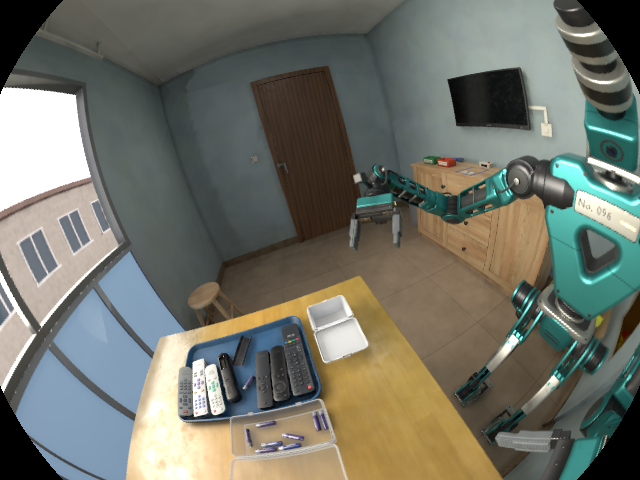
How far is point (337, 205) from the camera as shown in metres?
2.67

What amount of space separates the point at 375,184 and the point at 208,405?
69.5cm

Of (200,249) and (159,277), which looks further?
(200,249)

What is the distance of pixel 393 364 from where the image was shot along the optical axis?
386mm

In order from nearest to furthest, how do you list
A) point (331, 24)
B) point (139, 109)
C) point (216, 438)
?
point (216, 438), point (139, 109), point (331, 24)

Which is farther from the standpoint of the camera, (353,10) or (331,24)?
(331,24)

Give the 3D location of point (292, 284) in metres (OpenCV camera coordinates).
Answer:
(-0.266, 0.430, 2.008)

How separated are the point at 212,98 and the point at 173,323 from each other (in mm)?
2312

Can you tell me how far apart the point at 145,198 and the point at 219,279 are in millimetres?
1349

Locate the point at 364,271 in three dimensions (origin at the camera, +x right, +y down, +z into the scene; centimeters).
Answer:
(40.8, 28.9, 190.2)

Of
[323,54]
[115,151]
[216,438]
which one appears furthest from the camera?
[323,54]

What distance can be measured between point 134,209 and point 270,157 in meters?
1.59

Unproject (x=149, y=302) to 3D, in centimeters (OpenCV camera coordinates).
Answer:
(-110.1, 40.3, 101.6)

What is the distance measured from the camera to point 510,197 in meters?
0.35

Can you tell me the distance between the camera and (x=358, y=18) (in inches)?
55.58

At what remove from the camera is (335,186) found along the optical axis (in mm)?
2567

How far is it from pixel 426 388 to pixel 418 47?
2.53 m

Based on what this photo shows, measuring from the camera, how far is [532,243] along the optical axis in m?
0.81

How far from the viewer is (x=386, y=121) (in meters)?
2.41

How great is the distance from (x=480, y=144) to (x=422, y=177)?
645mm

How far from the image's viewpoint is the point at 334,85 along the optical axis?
82.18 inches

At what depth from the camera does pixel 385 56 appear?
1813 millimetres

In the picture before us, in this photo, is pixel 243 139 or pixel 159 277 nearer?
pixel 159 277
